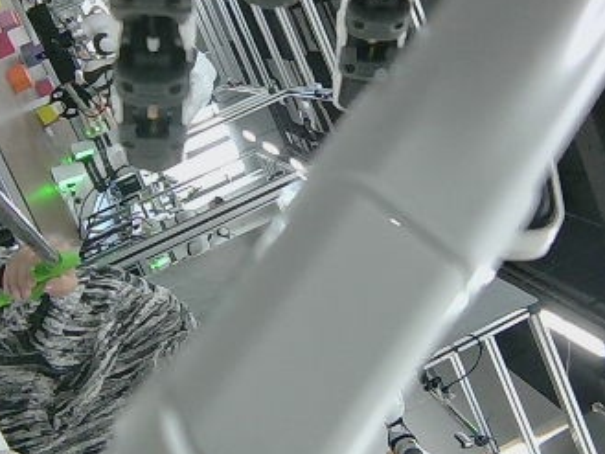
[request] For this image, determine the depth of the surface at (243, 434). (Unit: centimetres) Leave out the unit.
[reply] 6.3
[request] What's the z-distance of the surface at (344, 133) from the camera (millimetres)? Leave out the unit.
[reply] 70
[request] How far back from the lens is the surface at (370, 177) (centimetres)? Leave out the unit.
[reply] 6.5
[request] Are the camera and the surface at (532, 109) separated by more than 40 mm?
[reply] yes
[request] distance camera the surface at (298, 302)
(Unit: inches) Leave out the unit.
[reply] 2.5
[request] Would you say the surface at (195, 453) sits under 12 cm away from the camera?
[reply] yes
